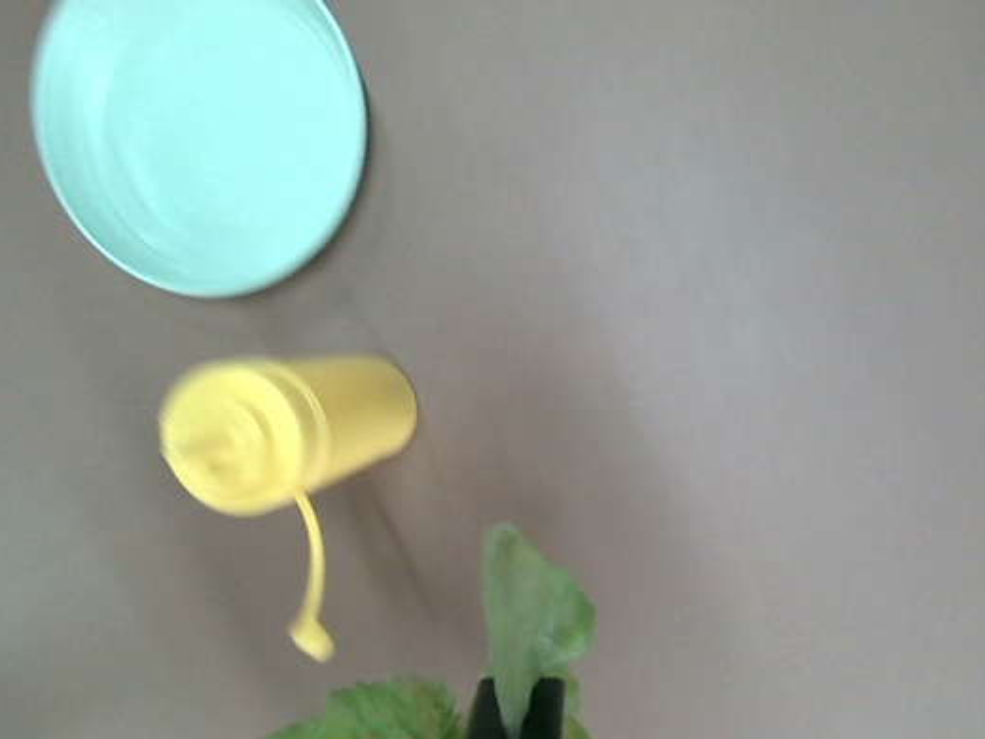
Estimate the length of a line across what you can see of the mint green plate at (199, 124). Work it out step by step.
Actual size: about 19.7 cm
Opposite edges: (38, 148), (364, 148)
Apparent size = 364 - 38 = 326 px
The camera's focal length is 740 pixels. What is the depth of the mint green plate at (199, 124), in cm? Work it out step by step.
Depth = focal length * actual size / apparent size = 740 * 19.7 / 326 = 44.7 cm
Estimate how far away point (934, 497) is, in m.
0.444
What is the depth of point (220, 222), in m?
0.445
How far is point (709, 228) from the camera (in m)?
0.431
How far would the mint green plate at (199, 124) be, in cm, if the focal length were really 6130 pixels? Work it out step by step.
Depth = focal length * actual size / apparent size = 6130 * 19.7 / 326 = 370.4 cm
